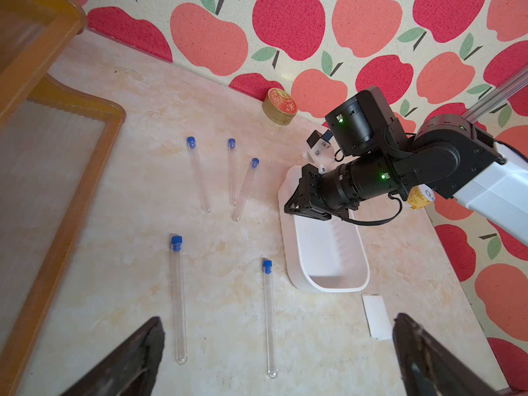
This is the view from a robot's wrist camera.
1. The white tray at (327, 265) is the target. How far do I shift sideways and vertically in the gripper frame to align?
11.0 cm right and 24.2 cm down.
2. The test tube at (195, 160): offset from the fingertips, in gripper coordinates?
15.9 cm left, 5.4 cm down and 37.3 cm forward.
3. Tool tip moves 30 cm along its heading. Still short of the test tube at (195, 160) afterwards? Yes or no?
Yes.
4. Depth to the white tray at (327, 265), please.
47.1 cm.
